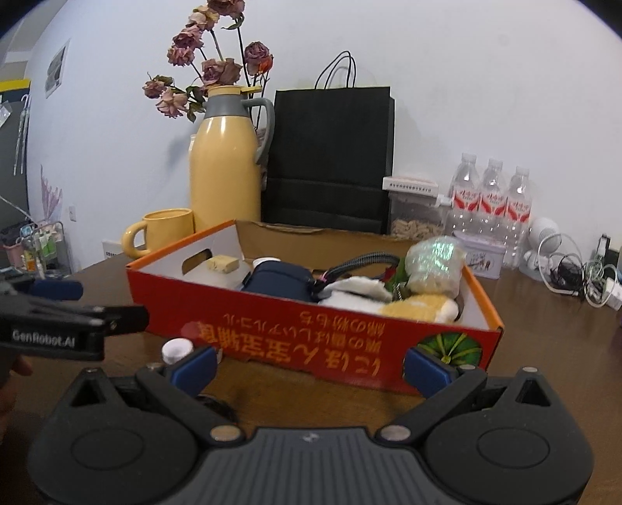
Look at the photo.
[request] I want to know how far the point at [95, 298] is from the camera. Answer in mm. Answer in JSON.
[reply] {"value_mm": 321}
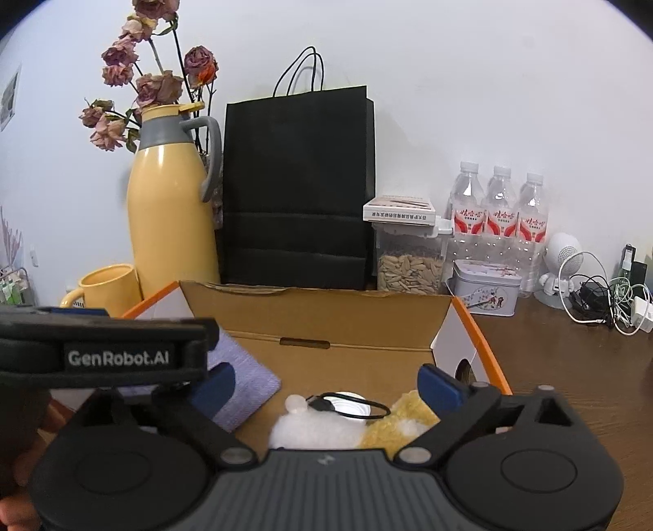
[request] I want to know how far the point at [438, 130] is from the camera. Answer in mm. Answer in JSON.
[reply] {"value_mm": 454}
